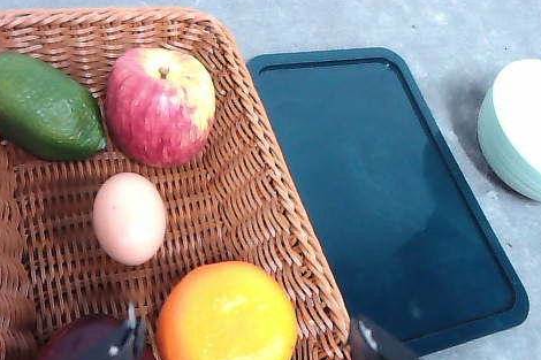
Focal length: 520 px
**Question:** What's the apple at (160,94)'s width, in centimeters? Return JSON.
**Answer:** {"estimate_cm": 6.8}

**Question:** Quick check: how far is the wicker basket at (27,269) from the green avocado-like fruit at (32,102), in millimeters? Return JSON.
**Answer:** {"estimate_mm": 100}

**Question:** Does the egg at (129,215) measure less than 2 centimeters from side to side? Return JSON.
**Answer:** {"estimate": false}

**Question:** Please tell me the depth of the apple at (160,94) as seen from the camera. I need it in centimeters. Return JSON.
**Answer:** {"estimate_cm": 31.4}

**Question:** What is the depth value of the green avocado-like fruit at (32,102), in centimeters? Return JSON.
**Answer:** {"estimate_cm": 31.1}

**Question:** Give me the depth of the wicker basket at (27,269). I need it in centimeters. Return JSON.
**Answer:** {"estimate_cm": 31.9}

